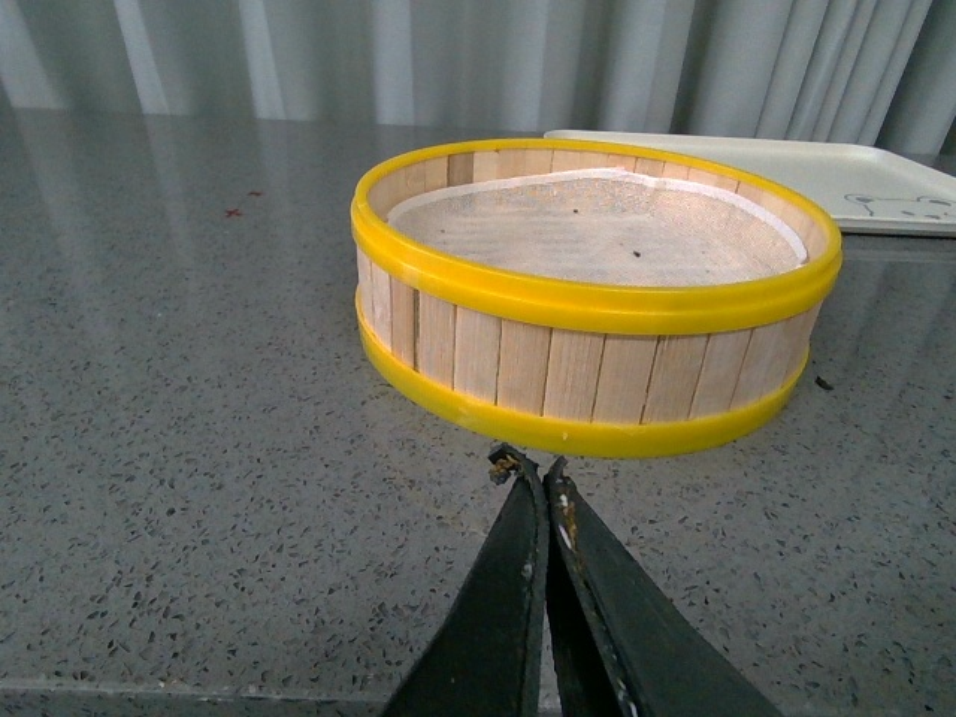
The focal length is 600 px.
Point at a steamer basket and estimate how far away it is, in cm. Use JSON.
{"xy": [539, 362], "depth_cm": 20.7}
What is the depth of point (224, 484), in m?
0.200
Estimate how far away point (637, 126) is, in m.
0.713
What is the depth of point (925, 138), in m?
0.739
